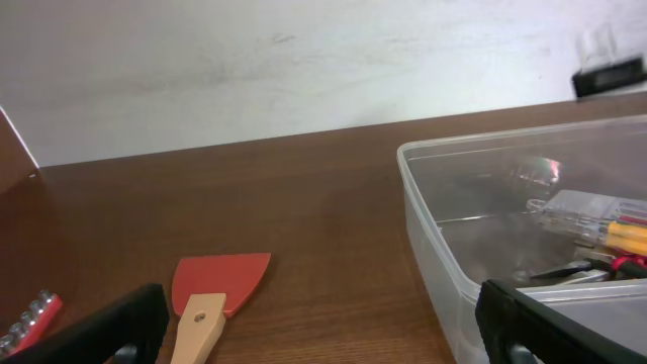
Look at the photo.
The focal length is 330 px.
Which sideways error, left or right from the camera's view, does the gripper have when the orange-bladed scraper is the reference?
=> right
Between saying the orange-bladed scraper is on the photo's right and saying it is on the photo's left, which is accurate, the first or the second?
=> the second
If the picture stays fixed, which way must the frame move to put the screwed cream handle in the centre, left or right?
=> left
